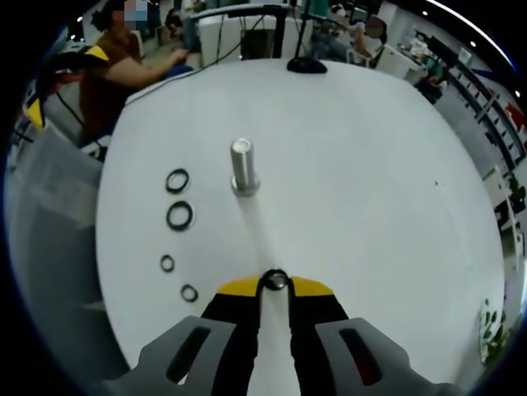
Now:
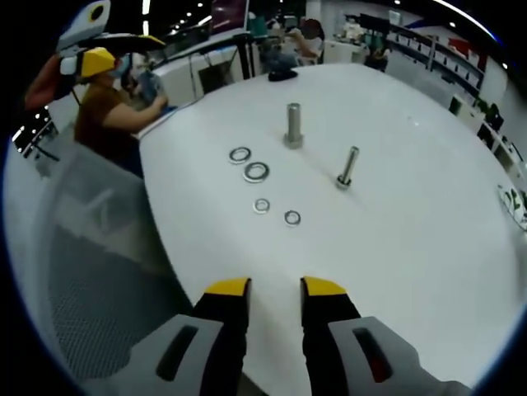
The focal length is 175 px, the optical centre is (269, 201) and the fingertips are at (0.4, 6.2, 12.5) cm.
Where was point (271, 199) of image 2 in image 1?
[178, 260]
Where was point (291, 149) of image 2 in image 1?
[237, 196]
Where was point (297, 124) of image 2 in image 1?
[248, 172]
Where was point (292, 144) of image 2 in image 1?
[239, 191]
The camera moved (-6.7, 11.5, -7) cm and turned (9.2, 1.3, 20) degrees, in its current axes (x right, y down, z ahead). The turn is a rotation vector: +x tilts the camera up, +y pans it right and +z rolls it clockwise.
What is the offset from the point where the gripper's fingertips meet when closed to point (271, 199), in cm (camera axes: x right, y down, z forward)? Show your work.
Same point in image 1: (178, 260)
Lens distortion: too large to triangulate
Estimated depth ≈ 20.7 cm
Right of the camera = (x - centre x) · depth / focal length = (271 - 269) · 20.7 / 175 = 0.2 cm
Down from the camera = (y - centre y) · depth / focal length = (199 - 201) · 20.7 / 175 = -0.2 cm
Offset = (right, down, depth) - fingertips = (0.2, -0.2, 20.7) - (0.4, 6.2, 12.5) = (-0.2, -6.4, 8.2) cm
Between the fingers? no
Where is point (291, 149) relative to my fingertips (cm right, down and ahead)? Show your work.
Same point in image 1: (237, 196)
Lens distortion: small
With the camera's turn undone = (237, 196) rotated by (-9.2, -1.3, -20) degrees = (238, 236)
Disparity in y = 236 - 149 = 87 px
Pixels from centre = 236 - 201 = 35 px
Depth = (focal length · move down - pixels from centre · move ahead) / disparity = (175 · 11.5 - 35 · (-7)) / 87 = (2012.5 - (-245)) / 87 = 2257.5 / 87 = 25.9 cm
Right of the camera ≈ 3.4 cm
Down from the camera ≈ -8.0 cm
Offset = (right, down, depth) - fingertips = (3.4, -8.0, 25.9) - (0.4, 6.2, 12.5) = (3.0, -14.2, 13.4) cm
Between the fingers? no
